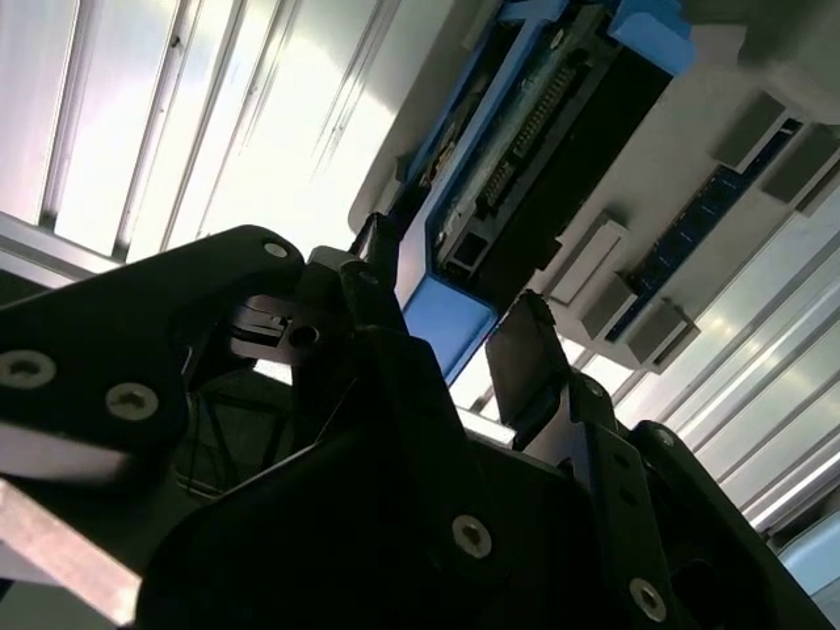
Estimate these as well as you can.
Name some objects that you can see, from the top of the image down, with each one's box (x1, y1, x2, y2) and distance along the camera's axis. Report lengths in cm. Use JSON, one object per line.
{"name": "blue plastic frame", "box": [396, 0, 690, 383], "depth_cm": 13.5}
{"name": "light blue plastic part", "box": [609, 0, 694, 76], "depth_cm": 9.6}

